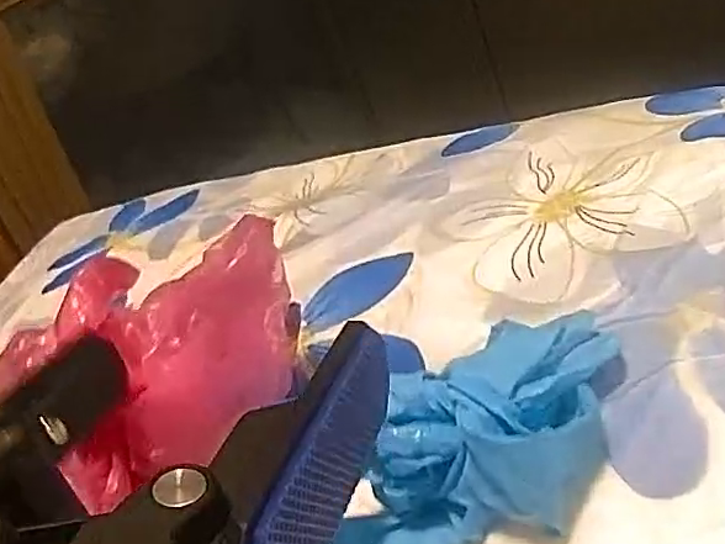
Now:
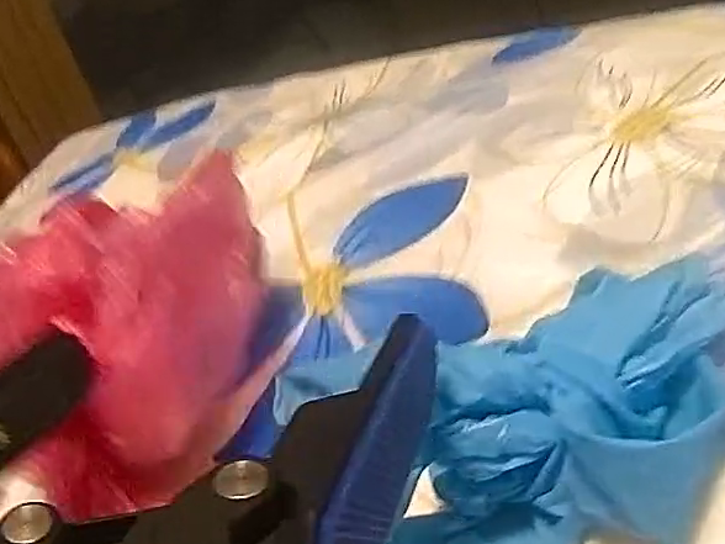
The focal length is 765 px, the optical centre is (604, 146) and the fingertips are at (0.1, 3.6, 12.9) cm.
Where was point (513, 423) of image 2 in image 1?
[425, 428]
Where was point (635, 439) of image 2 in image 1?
[516, 439]
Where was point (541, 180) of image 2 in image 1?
[473, 254]
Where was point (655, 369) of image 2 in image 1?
[540, 393]
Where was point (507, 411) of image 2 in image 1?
[421, 420]
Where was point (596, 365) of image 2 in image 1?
[493, 389]
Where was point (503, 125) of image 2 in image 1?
[445, 209]
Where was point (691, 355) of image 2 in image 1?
[573, 385]
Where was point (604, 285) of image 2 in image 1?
[506, 331]
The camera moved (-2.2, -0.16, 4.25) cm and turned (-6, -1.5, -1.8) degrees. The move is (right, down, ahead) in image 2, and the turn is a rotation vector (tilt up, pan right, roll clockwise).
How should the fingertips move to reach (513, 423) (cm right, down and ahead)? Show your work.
In image 1: (425, 428)
Lens distortion: too large to triangulate
Depth by eye ~ 12.5 cm
Right of the camera ~ -1.6 cm
Down from the camera ~ 4.8 cm
From the fingertips = (right, down, depth) - fingertips = (-1.6, 4.8, 12.5) - (0.1, 3.6, 12.9) = (-1.7, 1.2, -0.4) cm
Would the fingertips close on that exact spot? yes
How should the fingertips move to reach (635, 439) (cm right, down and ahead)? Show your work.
In image 1: (516, 439)
Lens distortion: too large to triangulate
Depth by eye ~ 12.0 cm
Right of the camera ~ 0.5 cm
Down from the camera ~ 4.9 cm
From the fingertips = (right, down, depth) - fingertips = (0.5, 4.9, 12.0) - (0.1, 3.6, 12.9) = (0.4, 1.3, -0.9) cm
Would the fingertips close on that exact spot? yes
